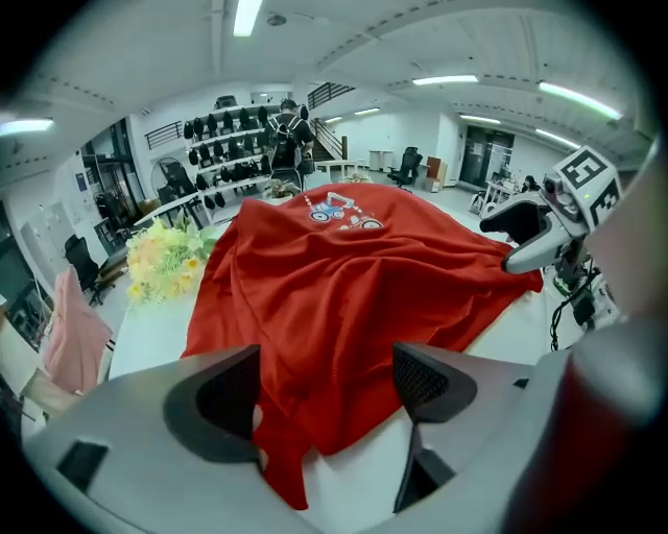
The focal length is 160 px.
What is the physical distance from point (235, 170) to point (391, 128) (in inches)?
206.57

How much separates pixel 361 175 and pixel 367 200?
17.2 centimetres

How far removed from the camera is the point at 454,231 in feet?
0.766

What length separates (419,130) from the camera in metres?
3.516

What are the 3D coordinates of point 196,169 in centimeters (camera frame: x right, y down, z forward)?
(-204.0, -149.4, 172.7)

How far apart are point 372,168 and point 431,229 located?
6.485 metres

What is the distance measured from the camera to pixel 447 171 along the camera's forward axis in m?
4.142

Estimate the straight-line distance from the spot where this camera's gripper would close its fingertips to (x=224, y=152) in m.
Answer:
2.993

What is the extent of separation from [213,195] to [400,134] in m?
5.653

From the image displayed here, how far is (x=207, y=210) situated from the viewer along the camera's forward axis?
209.3 cm

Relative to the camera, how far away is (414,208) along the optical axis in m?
0.269

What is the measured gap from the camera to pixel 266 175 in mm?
2418

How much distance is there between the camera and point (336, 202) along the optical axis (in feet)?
1.020

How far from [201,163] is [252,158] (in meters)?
0.809

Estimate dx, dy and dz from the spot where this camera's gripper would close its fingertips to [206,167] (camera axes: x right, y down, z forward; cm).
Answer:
(-195.7, -162.2, 172.0)

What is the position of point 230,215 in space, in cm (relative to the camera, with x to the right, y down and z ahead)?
(-175.2, -90.6, 240.5)

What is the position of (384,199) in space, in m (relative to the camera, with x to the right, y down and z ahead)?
(0.109, -0.136, 0.294)

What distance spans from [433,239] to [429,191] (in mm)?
5013

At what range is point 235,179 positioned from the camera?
86.10 inches

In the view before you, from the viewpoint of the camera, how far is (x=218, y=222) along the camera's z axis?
7.963 feet
